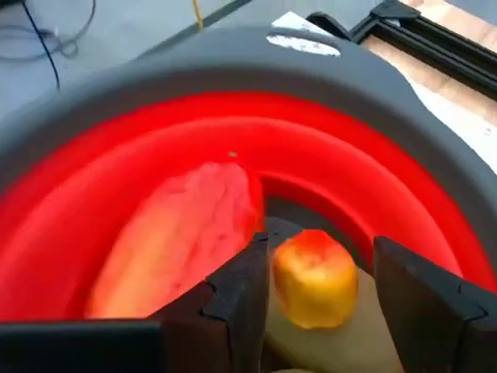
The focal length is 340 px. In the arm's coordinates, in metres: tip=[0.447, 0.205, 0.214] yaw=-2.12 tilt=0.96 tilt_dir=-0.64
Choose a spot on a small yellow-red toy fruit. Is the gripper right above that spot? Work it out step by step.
Small yellow-red toy fruit: at (314, 279)
Where the gripper would land: (313, 261)
Gap right in the image ≈ -0.001 m
Gap up in the image ≈ -0.006 m
Image right, in the arm's axes = (cos(yaw), sin(yaw)) = (cos(-2.12), sin(-2.12)) = (-0.522, -0.853)
Image up, in the arm's axes = (-sin(yaw), cos(yaw)) = (0.853, -0.522)
Move = gap right × image right + gap up × image up = -0.001 × (-0.522, -0.853) + (-0.006) × (0.853, -0.522) = (-0.005, 0.004) m
New position = tip + move = (0.447, 0.205) + (-0.005, 0.004) = (0.442, 0.209) m
Length of the move = √((-0.005)² + 0.004²) = 0.006 m
Lined up (within 0.02 m)? 0.006 < 0.02, so yes
